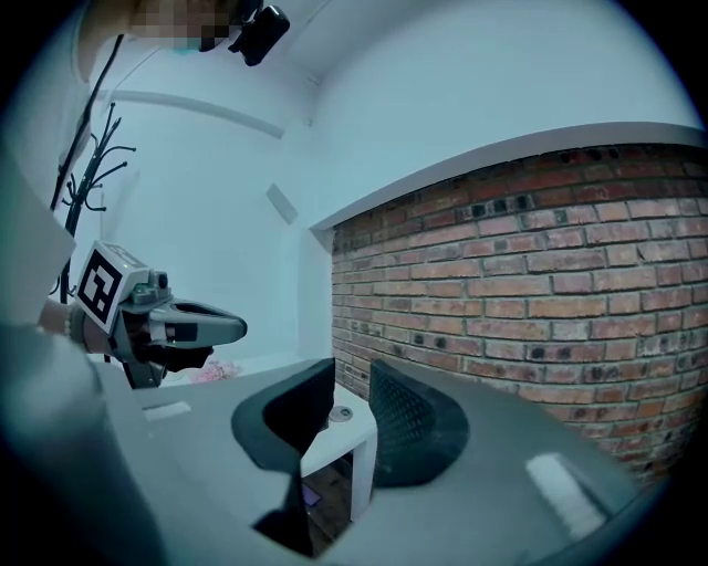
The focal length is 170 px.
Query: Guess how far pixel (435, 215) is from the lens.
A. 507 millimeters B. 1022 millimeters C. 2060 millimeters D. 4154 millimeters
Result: A
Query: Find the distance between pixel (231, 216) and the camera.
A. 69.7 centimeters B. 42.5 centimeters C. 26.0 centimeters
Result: A
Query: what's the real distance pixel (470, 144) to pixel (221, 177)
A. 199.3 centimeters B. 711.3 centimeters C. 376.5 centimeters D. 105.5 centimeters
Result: D
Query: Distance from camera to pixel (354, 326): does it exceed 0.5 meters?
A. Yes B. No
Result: A
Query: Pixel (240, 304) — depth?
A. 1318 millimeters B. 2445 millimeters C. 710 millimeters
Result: C
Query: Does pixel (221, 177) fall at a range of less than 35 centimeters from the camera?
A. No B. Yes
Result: A
